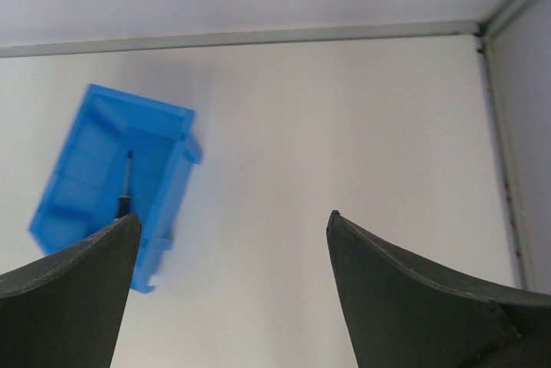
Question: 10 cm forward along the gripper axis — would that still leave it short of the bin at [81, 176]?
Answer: yes

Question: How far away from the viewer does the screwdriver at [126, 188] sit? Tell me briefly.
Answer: Estimated at 51.2 cm.

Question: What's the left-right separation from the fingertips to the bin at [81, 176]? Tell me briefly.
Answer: Approximately 21.4 cm to the left.

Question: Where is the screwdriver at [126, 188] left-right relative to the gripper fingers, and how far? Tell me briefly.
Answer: Maybe 16.8 cm to the left.

